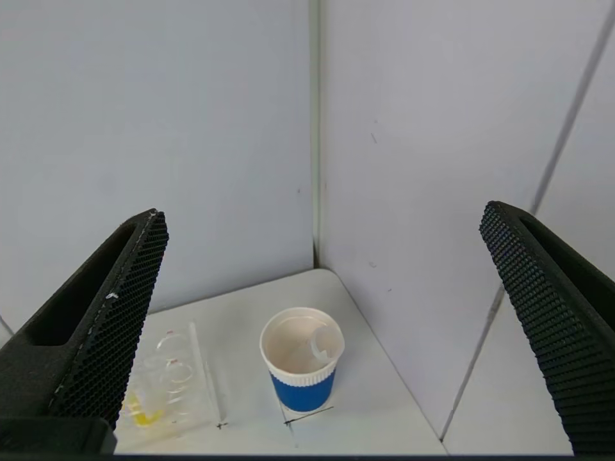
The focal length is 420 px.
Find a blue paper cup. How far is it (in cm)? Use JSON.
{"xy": [302, 372], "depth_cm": 39.1}
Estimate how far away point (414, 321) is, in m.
0.389
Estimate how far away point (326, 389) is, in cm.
40.3
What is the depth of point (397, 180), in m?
0.352
